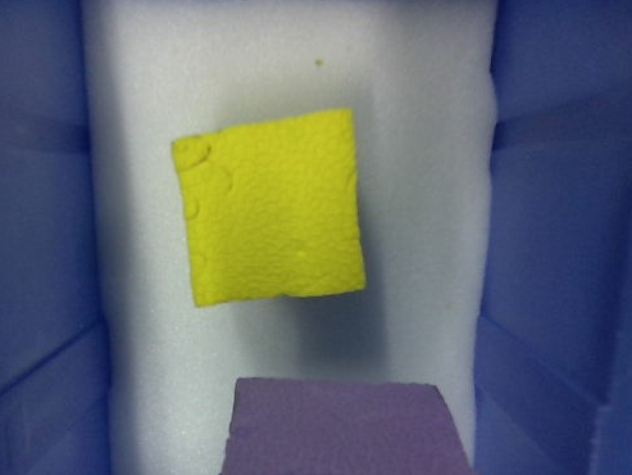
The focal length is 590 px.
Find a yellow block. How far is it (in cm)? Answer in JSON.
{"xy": [269, 188], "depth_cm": 21.7}
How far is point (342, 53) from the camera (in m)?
0.234
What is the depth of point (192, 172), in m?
0.218
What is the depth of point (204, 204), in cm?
21.9
